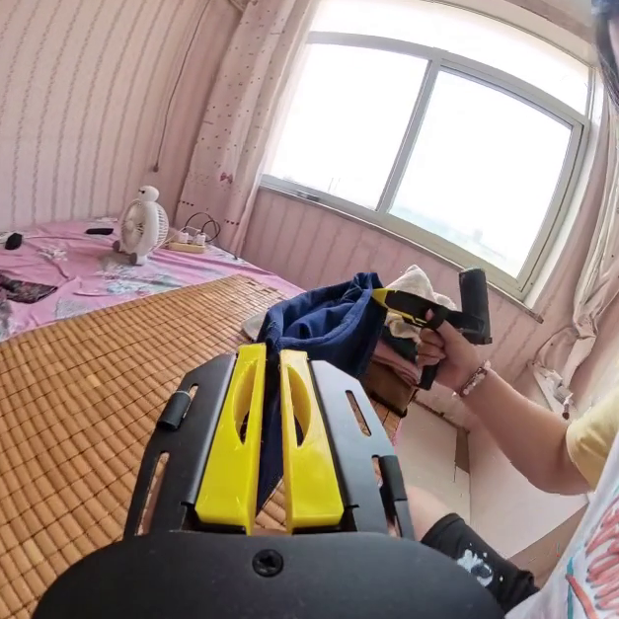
### Let me know the depth of pixel 36,417.
Approximately 31.1 centimeters.

### Along the camera's viewing axis, how much farther is pixel 79,212 than pixel 52,328?
About 80.6 centimeters.

### What's the depth to pixel 167,488?
Close to 5.5 centimeters.

